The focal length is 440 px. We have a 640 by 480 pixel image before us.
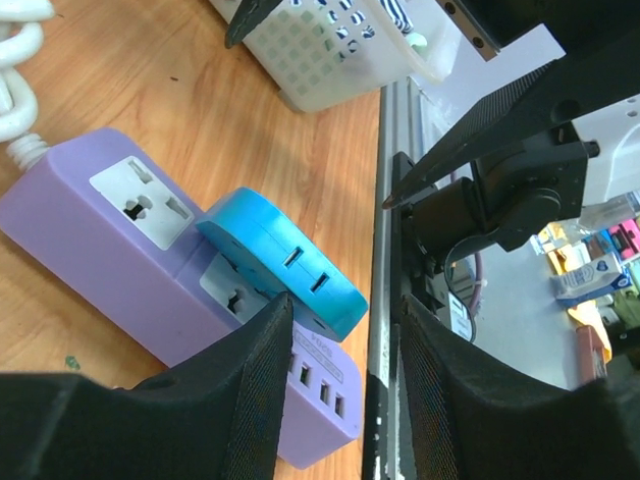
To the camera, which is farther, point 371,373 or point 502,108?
point 371,373

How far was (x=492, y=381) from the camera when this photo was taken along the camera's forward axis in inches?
2.90

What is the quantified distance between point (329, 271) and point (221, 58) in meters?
0.216

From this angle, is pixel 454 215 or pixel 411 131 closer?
pixel 454 215

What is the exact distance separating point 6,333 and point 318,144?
24.5 centimetres

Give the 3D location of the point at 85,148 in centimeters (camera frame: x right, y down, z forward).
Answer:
(-7.9, -3.1, 15.4)

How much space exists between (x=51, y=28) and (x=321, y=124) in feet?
0.644

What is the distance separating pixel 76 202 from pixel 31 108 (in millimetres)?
48

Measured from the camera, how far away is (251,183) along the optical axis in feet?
0.882

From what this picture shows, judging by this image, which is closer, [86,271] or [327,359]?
[86,271]

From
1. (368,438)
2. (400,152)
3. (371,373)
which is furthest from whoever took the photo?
(400,152)

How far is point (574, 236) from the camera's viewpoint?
0.722 meters

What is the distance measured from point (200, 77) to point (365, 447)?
0.790ft

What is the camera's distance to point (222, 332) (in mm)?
157

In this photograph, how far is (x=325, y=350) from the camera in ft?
0.635

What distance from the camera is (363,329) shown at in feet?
0.939

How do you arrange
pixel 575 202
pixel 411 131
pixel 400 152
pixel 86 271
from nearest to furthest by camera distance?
pixel 86 271 → pixel 575 202 → pixel 400 152 → pixel 411 131

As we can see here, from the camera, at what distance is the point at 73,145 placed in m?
0.150

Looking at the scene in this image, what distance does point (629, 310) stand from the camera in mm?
3371

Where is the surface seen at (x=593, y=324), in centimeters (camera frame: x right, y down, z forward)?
(46.2, 14.3, 70.7)

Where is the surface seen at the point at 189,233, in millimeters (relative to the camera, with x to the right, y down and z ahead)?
(-48, -2, 167)

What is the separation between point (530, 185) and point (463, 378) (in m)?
0.254

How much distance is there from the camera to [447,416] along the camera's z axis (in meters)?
0.070
